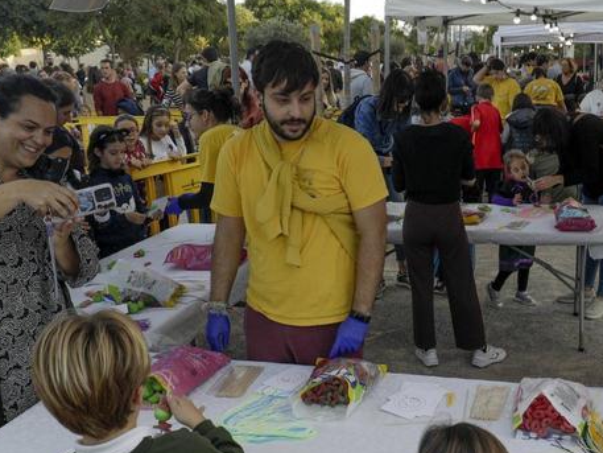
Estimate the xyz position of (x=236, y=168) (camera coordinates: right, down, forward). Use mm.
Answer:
(-238, -226, 2994)

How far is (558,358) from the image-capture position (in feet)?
16.3

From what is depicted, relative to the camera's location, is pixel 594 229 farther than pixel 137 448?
Yes

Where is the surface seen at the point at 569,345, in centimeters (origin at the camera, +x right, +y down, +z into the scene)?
(200, 89, 518)

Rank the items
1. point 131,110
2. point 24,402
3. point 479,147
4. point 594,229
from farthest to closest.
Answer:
point 131,110
point 479,147
point 594,229
point 24,402

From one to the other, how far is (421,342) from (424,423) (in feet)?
9.17

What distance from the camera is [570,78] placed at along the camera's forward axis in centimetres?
1505

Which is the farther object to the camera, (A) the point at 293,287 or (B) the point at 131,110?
(B) the point at 131,110

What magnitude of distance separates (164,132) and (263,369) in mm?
4900

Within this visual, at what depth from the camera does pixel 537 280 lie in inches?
268

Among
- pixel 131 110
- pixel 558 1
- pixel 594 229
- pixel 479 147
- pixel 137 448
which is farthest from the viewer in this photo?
pixel 131 110

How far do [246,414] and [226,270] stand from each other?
0.83 meters

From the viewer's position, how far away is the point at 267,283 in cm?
294

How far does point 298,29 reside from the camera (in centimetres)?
4231

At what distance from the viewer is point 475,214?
17.2ft

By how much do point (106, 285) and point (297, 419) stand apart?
1772 millimetres

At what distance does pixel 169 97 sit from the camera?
14145 millimetres

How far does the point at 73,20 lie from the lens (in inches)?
1358

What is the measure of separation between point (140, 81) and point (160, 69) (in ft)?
5.32

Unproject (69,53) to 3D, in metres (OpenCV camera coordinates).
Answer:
(-10.97, -8.34, 38.33)

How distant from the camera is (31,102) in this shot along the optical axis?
8.44 ft

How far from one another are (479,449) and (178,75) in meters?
21.5
